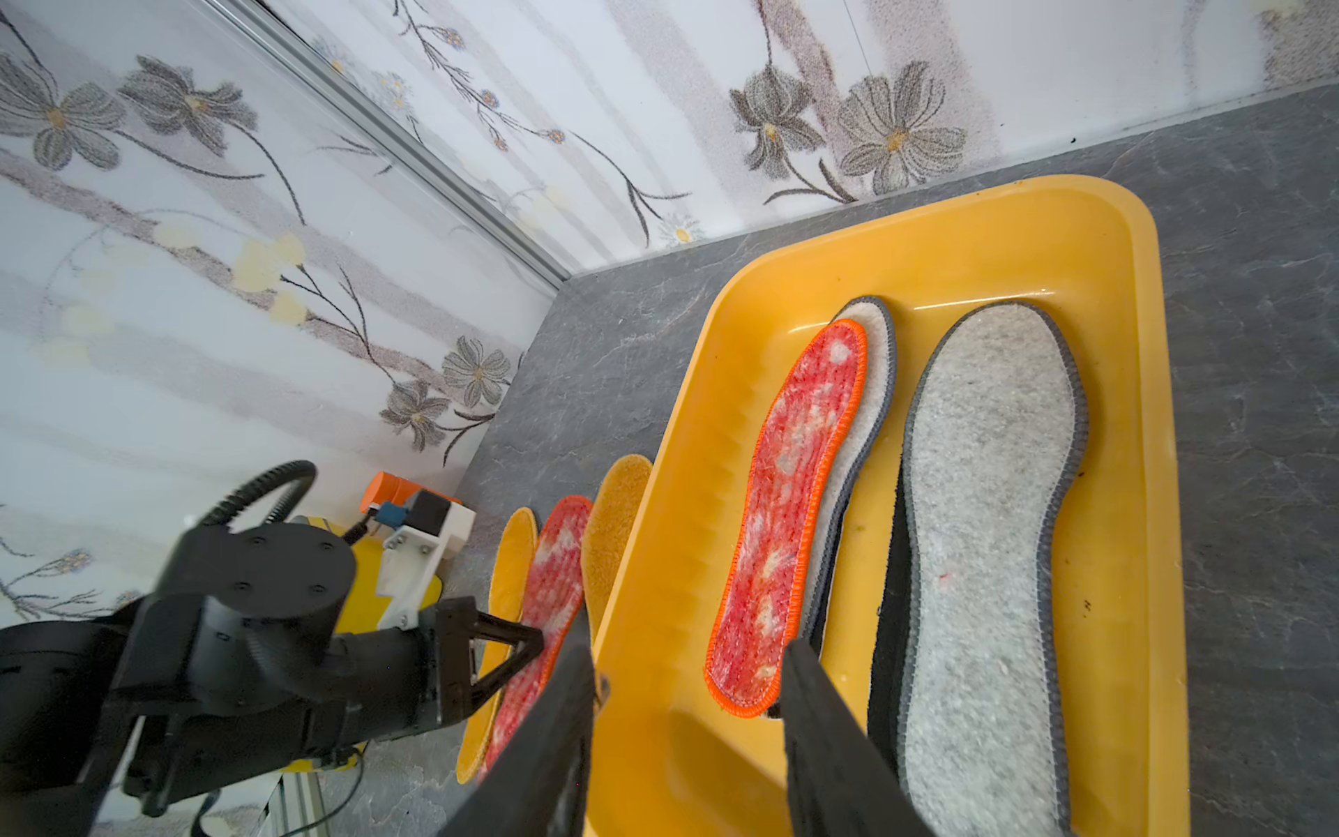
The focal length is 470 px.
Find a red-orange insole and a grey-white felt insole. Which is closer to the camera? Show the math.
Red-orange insole: at (806, 425), depth ≈ 31.3 cm
Grey-white felt insole: at (997, 423), depth ≈ 24.9 cm
Depths: 24.9 < 31.3
Closer to the camera: grey-white felt insole
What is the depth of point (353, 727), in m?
0.253
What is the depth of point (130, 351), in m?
0.524
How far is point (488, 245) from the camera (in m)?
0.779
